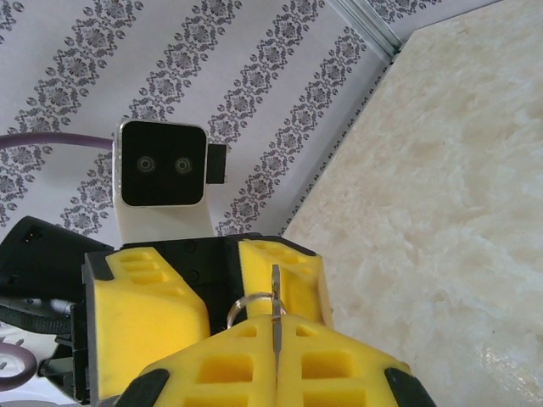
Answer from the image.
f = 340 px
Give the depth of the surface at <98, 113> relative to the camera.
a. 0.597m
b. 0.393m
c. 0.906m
a
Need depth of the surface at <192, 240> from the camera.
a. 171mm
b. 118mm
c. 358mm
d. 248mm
a
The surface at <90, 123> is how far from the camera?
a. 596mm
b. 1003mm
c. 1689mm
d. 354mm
a
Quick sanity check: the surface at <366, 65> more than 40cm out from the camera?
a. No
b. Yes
b
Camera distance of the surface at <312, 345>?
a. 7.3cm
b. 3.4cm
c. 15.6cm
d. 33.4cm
a
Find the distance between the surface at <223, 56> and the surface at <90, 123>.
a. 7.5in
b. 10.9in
b
